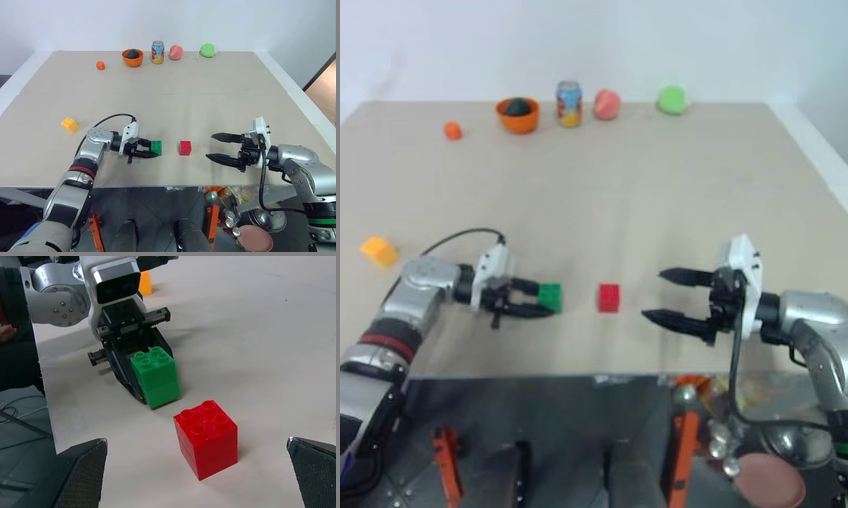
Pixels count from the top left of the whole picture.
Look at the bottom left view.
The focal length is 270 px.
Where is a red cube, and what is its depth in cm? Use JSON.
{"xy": [207, 439], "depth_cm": 15.9}
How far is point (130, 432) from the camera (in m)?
0.222
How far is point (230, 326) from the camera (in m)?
0.329
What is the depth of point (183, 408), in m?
0.235
